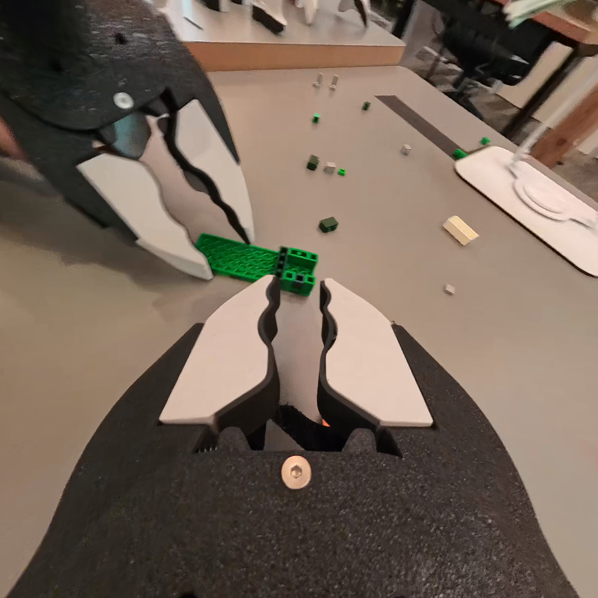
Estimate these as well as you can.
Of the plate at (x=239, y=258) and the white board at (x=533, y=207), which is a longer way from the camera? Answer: The white board.
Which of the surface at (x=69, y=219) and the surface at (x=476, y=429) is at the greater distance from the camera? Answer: The surface at (x=69, y=219).
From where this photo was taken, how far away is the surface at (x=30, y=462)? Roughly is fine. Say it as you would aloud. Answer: Twelve centimetres.
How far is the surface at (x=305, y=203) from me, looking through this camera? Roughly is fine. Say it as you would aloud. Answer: Twenty-six centimetres.
